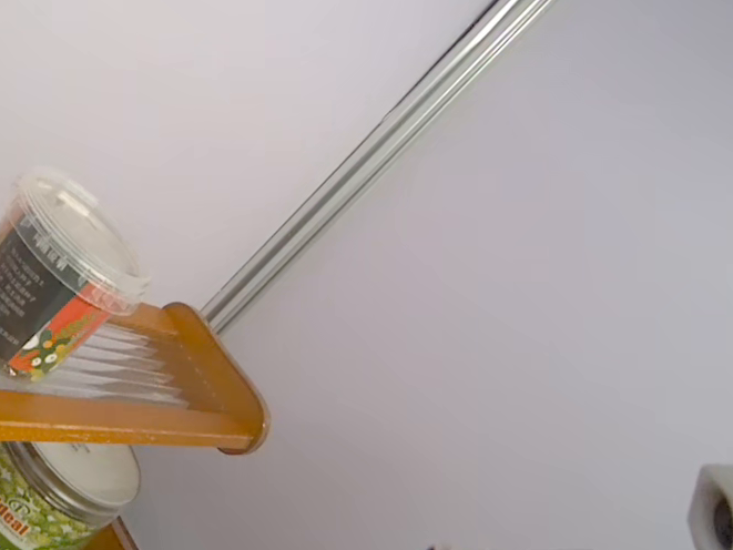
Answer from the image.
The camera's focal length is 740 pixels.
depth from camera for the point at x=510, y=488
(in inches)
29.8 inches
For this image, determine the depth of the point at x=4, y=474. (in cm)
33.0 centimeters
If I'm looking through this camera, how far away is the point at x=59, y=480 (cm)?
33.2 centimeters
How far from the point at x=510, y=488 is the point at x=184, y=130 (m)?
0.425 meters
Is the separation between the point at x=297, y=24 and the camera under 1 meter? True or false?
True
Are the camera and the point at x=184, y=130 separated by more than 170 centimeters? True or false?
False
